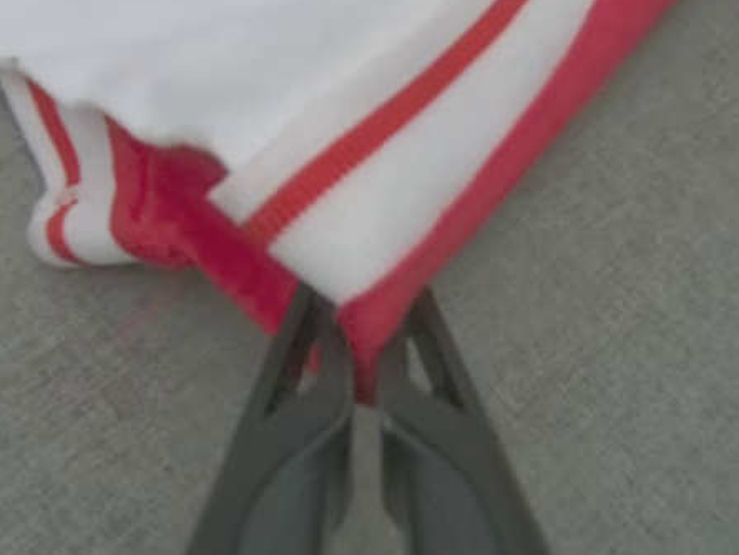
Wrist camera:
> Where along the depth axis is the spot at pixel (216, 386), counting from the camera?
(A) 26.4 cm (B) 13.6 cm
B
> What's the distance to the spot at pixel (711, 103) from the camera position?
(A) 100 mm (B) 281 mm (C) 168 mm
C
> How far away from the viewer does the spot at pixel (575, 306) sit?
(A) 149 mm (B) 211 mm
A
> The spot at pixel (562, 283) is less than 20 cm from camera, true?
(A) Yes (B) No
A
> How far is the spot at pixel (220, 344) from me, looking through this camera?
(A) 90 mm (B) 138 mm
B
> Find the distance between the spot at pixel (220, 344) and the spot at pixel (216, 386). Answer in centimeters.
0.7 cm.
